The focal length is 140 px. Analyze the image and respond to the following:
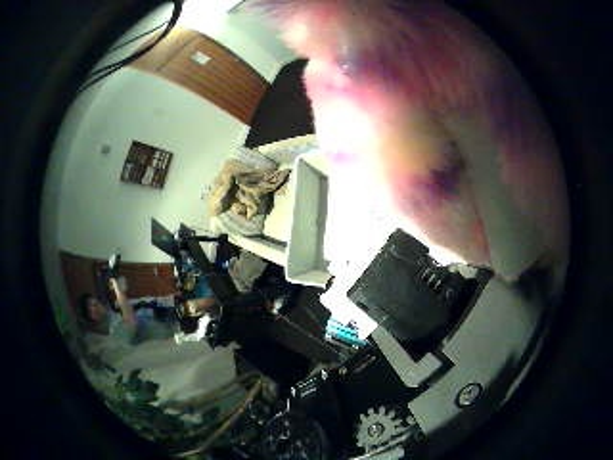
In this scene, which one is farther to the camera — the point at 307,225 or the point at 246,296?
the point at 246,296

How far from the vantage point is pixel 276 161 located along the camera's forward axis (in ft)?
3.699

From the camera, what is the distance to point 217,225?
2.931 ft

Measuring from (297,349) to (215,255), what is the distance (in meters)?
2.010

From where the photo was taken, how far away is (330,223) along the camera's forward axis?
0.462 metres

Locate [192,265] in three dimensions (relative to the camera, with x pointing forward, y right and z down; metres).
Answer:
(0.744, -0.698, 0.249)

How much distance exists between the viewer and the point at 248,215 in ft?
3.002

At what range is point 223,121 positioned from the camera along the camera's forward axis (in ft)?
6.437

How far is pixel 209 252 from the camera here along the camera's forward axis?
2.255m

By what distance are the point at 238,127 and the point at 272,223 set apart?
238.1cm

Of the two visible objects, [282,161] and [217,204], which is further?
[282,161]

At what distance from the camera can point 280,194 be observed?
3.483 ft

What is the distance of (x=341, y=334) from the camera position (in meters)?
0.431

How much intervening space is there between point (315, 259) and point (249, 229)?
73.6cm

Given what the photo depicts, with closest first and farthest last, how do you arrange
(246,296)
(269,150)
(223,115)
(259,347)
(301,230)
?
(301,230)
(246,296)
(269,150)
(259,347)
(223,115)

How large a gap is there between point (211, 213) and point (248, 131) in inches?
96.01

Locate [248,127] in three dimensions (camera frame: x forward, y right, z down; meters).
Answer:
(2.371, -1.090, -1.947)

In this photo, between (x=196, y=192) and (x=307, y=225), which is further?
(x=196, y=192)

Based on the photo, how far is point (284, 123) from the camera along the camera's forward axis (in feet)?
6.006

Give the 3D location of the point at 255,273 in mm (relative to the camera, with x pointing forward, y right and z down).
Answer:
(1213, -426, 422)

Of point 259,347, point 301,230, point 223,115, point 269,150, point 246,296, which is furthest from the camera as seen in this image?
point 223,115

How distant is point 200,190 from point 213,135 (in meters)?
0.987

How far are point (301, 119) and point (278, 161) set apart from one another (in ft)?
3.509
